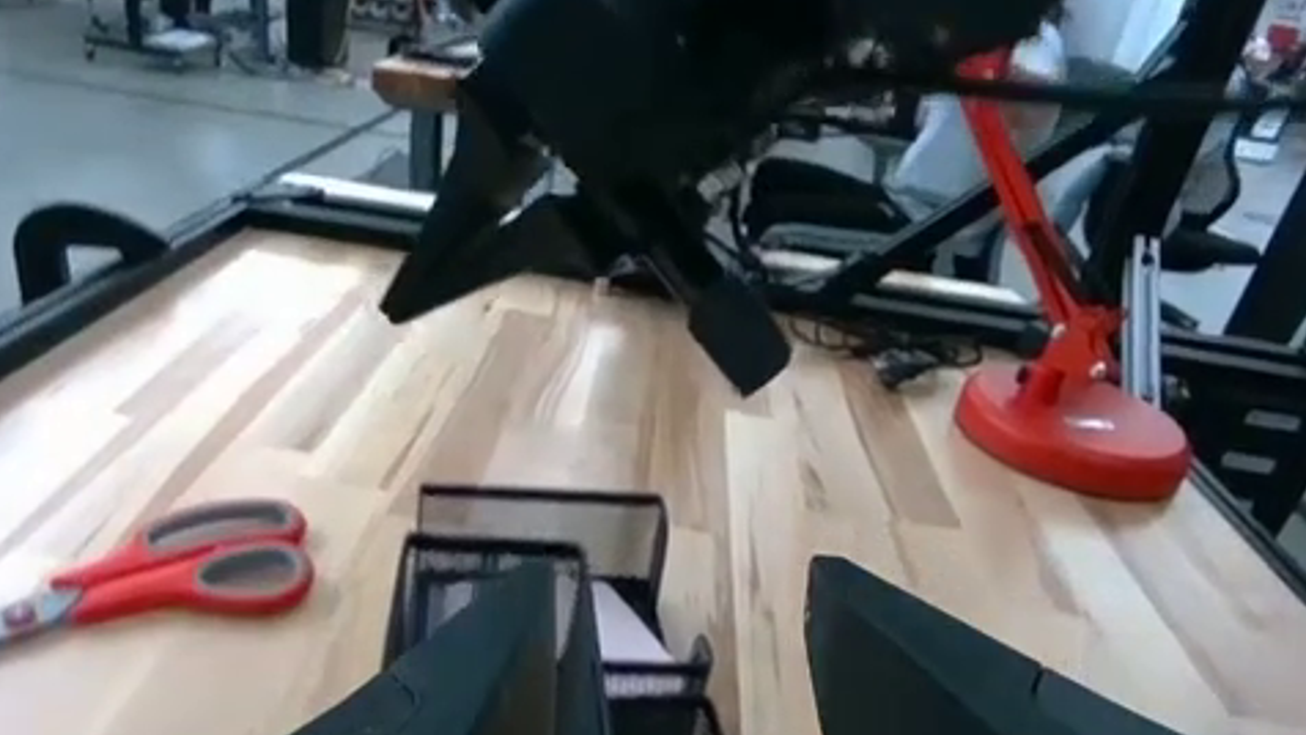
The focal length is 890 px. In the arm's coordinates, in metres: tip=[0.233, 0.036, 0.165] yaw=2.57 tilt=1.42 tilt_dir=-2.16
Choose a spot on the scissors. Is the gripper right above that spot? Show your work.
Scissors: at (215, 560)
Where the gripper would land: below the picture
Offset right in the picture ≈ -0.157 m
Offset up in the picture ≈ 0.216 m
Picture right, in the arm's axes = (cos(yaw), sin(yaw)) = (cos(2.57), sin(2.57)) = (-0.841, 0.541)
Picture up, in the arm's axes = (-sin(yaw), cos(yaw)) = (-0.541, -0.841)
Move = offset right × picture right + offset up × picture up = -0.157 × (-0.841, 0.541) + 0.216 × (-0.541, -0.841) = (0.015, -0.267) m
New position = tip + move = (0.233, 0.036) + (0.015, -0.267) = (0.248, -0.231) m
Distance to move = √(0.015² + (-0.267)²) = 0.267 m
Lined up (within 0.02 m)? 0.267 ≥ 0.02, so no
